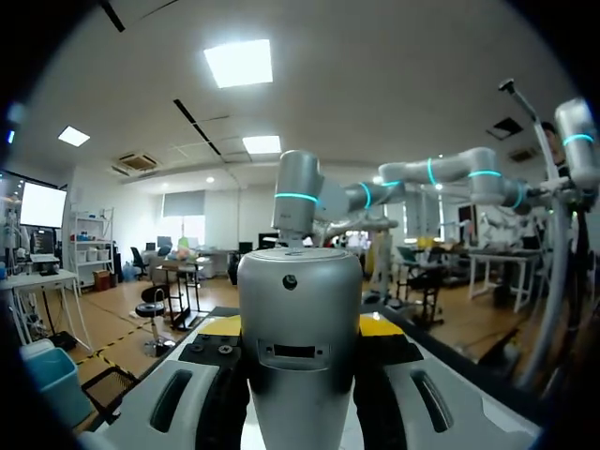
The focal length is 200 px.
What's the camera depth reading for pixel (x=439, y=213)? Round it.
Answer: The depth is 4.2m.
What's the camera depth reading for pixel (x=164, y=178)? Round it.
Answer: The depth is 3.7m.
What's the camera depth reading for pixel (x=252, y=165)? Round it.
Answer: The depth is 3.8m.
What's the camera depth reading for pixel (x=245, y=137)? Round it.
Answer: The depth is 2.8m.
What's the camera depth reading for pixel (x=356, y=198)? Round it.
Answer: The depth is 0.6m.
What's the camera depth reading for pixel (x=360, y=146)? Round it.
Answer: The depth is 3.2m.
